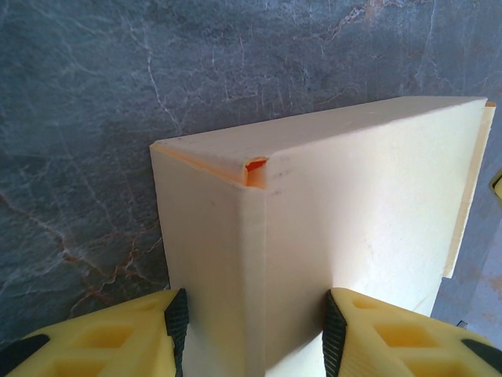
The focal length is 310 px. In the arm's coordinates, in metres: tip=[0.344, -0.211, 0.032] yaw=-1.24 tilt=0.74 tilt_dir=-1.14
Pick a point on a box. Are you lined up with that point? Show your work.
Box: pixel (314, 204)
Spot straight below the gripper: (251, 303)
Error right in the image ≈ 0.007 m
Error up in the image ≈ 0.036 m
Image right, in the arm's axes = (cos(yaw), sin(yaw)) = (cos(-1.24), sin(-1.24)) = (0.325, -0.946)
Image up, in the arm's axes = (-sin(yaw), cos(yaw)) = (0.946, 0.325)
Move = error right × image right + error up × image up = 0.007 × (0.325, -0.946) + 0.036 × (0.946, 0.325) = (0.036, 0.005) m
Goal = tip + move = (0.344, -0.211) + (0.036, 0.005) = (0.380, -0.206) m
Length of the move = √(0.036² + 0.005²) = 0.036 m
Lined up (within 0.02 m)? 0.036 ≥ 0.02, so no
